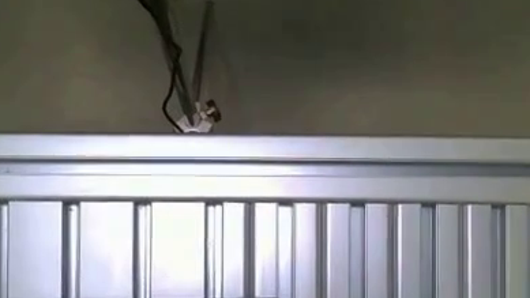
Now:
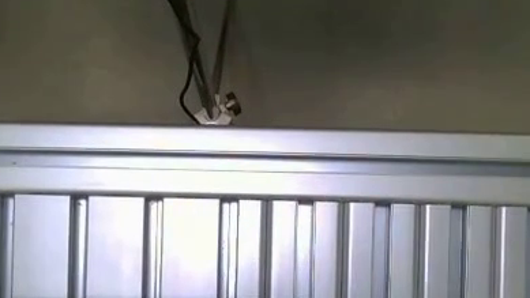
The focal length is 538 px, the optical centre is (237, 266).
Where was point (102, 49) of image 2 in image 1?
[82, 58]
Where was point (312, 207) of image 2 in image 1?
[292, 208]
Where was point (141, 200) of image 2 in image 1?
[130, 205]
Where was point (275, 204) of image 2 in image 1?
[258, 206]
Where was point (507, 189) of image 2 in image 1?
[472, 188]
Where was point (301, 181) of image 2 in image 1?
[282, 184]
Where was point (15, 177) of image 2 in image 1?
[8, 185]
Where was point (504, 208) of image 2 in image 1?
[470, 206]
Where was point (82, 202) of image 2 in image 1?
[73, 207]
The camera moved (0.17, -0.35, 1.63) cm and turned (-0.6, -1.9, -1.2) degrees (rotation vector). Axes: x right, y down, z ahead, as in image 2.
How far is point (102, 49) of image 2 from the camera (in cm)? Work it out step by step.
In image 1: (82, 58)
Lens distortion: small
With the camera's turn undone = (82, 58) rotated by (0.6, 1.9, 1.2) degrees = (105, 50)
Parallax in x = 105 - 102 = 3 px, too small to triangulate
Depth ≈ 114.4 cm
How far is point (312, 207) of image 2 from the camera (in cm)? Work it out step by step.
In image 1: (292, 208)
Lens distortion: small
With the camera's turn undone = (292, 208) rotated by (0.6, 1.9, 1.2) degrees = (311, 203)
Parallax in y = 203 - 207 = -4 px, too small to triangulate
Depth ≈ 28.1 cm
